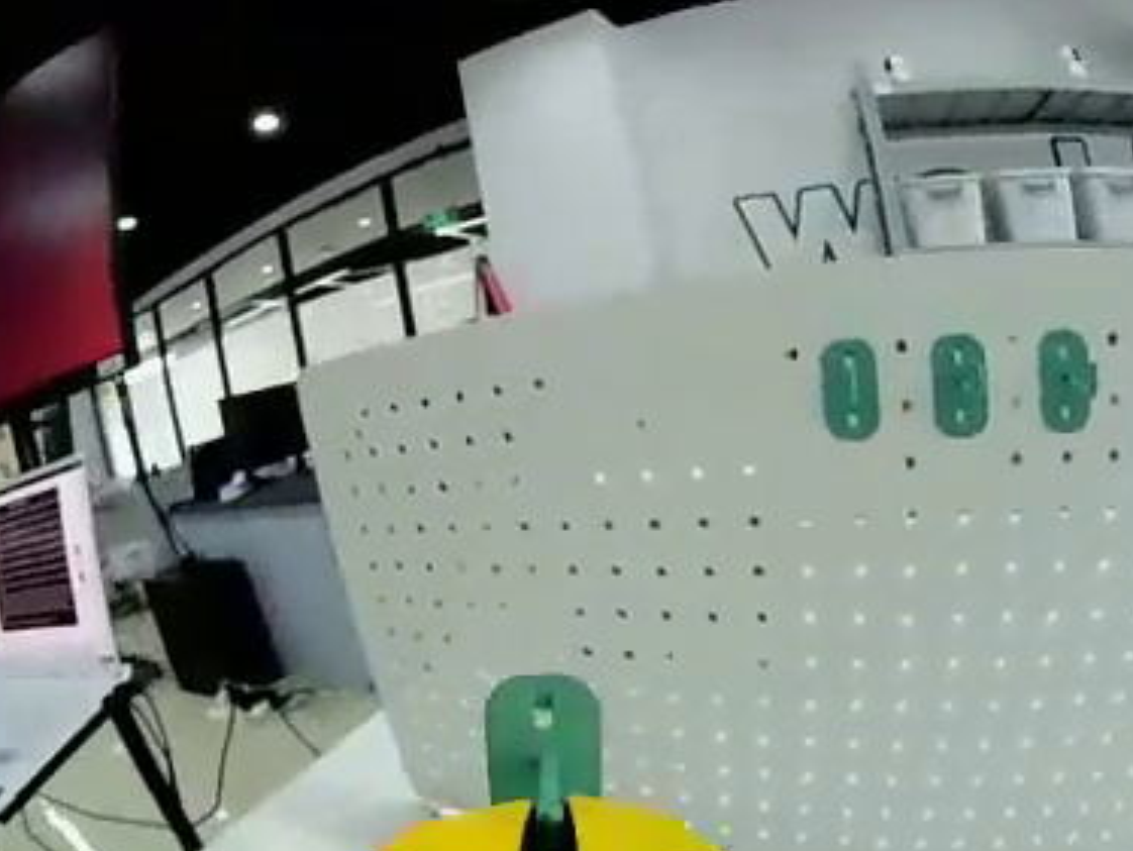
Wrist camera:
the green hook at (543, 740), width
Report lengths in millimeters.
25 mm.
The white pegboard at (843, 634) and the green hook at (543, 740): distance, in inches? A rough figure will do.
9 in.
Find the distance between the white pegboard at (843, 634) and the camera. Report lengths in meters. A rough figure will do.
0.29 m.
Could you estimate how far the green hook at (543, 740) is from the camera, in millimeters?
131 mm.
